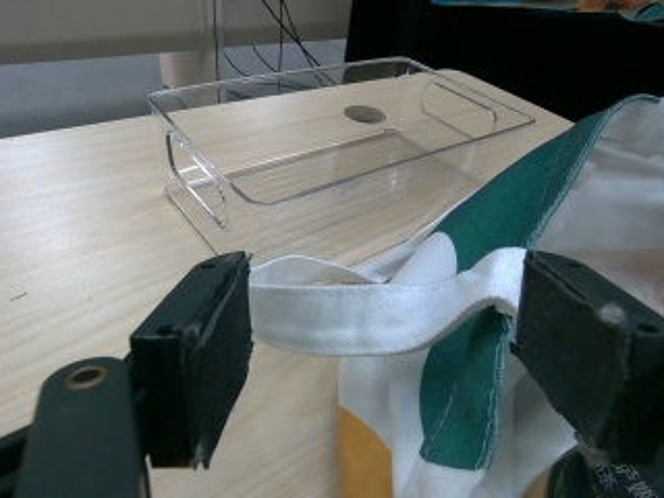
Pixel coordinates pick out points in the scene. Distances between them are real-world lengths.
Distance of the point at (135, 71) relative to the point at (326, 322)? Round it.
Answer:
I get 240 cm.
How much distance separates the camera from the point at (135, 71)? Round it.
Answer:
I'd say 219 cm.
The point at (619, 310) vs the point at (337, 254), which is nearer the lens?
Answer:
The point at (619, 310), it seems.
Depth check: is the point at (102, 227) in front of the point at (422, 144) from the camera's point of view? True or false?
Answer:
true
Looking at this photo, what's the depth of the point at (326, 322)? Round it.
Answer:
The camera is 15 cm from the point at (326, 322).
